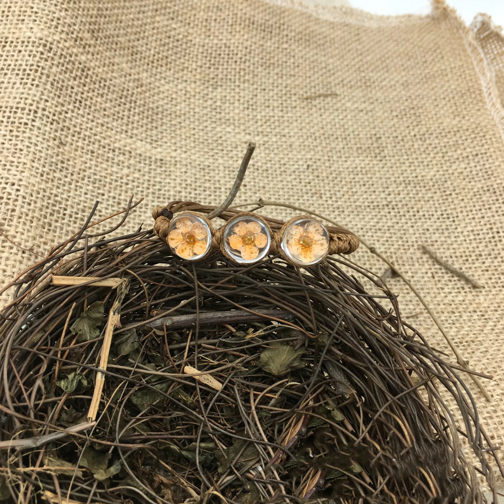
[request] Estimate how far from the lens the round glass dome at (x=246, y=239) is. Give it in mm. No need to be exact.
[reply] approx. 174 mm
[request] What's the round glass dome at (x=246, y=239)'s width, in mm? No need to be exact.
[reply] approx. 15 mm
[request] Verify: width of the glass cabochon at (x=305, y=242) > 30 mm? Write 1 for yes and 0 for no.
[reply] 0
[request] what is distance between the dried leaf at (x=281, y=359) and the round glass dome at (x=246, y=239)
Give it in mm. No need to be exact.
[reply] approx. 45 mm
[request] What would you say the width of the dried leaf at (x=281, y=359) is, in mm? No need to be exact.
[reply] approx. 14 mm
